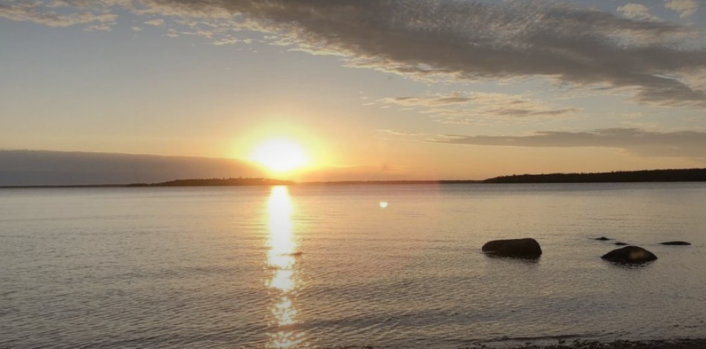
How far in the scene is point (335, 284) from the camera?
32531mm

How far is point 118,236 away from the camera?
6431 cm

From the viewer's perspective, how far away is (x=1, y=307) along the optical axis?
27.1 meters

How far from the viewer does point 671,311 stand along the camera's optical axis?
25.7m

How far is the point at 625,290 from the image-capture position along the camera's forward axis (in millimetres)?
30438

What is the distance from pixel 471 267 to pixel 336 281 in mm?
10782

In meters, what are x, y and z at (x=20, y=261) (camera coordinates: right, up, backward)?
(-26.97, -7.01, -43.22)

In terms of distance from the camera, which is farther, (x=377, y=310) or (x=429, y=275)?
(x=429, y=275)

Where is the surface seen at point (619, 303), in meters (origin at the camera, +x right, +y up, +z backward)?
(13.62, -6.61, -27.25)

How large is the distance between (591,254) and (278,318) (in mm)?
30903

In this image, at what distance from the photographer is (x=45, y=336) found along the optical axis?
2217 centimetres

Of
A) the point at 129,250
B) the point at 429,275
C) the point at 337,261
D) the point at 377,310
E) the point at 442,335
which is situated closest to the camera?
the point at 442,335

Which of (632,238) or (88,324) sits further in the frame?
(632,238)

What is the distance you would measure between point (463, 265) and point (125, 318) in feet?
78.2

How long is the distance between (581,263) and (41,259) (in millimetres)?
42963

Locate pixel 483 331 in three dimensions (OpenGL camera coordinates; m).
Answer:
(5.51, -6.61, -22.48)

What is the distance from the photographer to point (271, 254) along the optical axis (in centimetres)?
4706

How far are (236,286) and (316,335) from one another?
460 inches

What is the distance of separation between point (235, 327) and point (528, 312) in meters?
13.7

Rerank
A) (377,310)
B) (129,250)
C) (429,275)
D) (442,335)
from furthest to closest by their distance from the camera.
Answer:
1. (129,250)
2. (429,275)
3. (377,310)
4. (442,335)

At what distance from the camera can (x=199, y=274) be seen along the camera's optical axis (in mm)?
36625

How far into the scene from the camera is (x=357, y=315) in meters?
24.9

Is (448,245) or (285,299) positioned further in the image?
(448,245)
